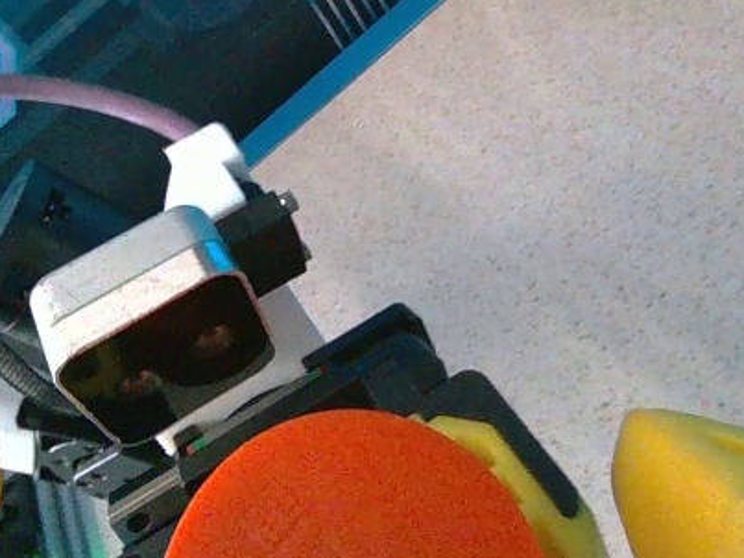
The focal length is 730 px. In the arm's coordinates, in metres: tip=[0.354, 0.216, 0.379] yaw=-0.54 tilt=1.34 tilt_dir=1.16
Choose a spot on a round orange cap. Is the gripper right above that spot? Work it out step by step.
Round orange cap: at (348, 514)
Going straight down, the gripper lands at: (316, 460)
Offset right in the picture ≈ 0.003 m
Offset up in the picture ≈ -0.007 m
Picture right, in the arm's axes = (cos(yaw), sin(yaw)) = (cos(-0.54), sin(-0.54)) = (0.858, -0.514)
Picture up, in the arm's axes = (-sin(yaw), cos(yaw)) = (0.514, 0.858)
Move = offset right · picture right + offset up · picture up = 0.003 · (0.858, -0.514) + (-0.007) · (0.514, 0.858) = (-0.001, -0.008) m
Target = tip + move = (0.354, 0.216) + (-0.001, -0.008) = (0.353, 0.208) m
Length of the move = √((-0.001)² + (-0.008)²) = 0.008 m
Lined up (within 0.02 m)? 0.008 < 0.02, so yes
